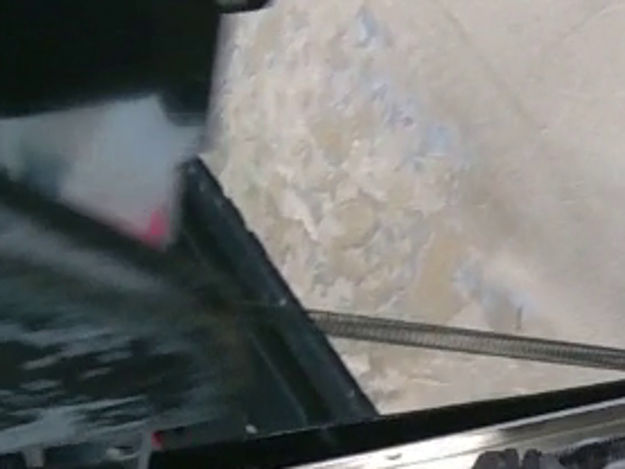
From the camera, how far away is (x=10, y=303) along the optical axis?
0.199 feet

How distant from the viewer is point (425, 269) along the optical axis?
0.852 ft

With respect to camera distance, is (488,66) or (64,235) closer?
(64,235)

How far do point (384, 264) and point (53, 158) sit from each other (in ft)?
0.678

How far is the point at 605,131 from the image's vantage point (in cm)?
21.2

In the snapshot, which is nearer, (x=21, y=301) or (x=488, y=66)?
(x=21, y=301)

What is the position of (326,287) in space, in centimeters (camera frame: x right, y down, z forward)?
(0.5, 1.6, 29.4)

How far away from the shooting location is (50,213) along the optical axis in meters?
0.061

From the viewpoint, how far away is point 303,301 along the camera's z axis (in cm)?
30.3

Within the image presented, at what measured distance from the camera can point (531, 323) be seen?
230 mm

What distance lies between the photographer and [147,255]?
0.214 ft

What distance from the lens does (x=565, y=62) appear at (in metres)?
0.221

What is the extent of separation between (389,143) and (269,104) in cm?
5.6

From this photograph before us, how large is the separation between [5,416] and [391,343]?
20.6cm

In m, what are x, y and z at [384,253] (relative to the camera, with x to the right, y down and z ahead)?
(0.020, 0.005, 0.273)

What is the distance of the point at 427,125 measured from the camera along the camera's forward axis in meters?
0.258

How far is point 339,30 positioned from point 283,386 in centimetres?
10.4

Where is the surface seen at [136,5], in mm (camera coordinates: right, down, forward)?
(-11, -14, 68)
